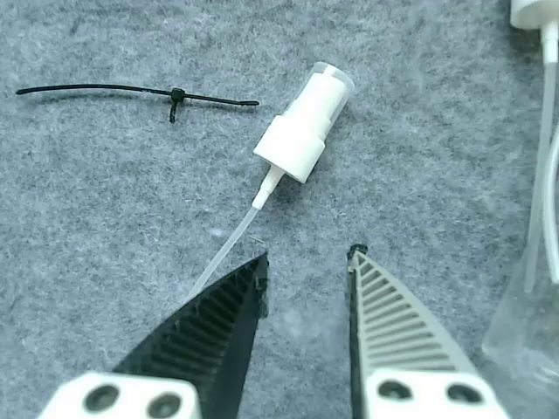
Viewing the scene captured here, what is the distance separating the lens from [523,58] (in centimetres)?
14.6

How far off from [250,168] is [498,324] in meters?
0.11

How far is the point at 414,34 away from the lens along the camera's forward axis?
0.502 ft

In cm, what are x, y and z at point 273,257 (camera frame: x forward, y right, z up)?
(16.4, -0.2, -2.0)

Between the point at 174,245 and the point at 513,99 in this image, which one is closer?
the point at 513,99

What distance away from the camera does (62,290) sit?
0.599 feet

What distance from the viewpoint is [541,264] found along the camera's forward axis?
0.15 metres

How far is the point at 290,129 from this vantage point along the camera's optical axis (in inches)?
5.47

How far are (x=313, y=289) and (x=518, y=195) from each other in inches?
3.35

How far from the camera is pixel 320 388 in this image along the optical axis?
16.2 centimetres

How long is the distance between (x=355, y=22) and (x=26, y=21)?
0.15 m

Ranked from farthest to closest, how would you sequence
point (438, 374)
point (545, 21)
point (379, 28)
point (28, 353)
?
point (28, 353), point (379, 28), point (545, 21), point (438, 374)

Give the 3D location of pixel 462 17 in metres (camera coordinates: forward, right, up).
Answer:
(0.150, 0.069, 0.073)

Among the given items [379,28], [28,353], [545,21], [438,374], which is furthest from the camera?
[28,353]

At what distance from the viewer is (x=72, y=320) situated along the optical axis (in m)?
0.18

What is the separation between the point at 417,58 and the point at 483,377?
124 mm

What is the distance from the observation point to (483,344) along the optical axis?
0.493 feet

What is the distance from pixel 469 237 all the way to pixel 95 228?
0.519 ft

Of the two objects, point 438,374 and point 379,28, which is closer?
point 438,374

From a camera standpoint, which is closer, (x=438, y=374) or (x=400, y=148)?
(x=438, y=374)

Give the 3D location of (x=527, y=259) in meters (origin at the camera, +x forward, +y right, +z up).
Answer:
(0.147, 0.092, -0.018)

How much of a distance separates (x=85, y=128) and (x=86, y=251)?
0.06 m

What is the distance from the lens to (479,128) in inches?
5.88
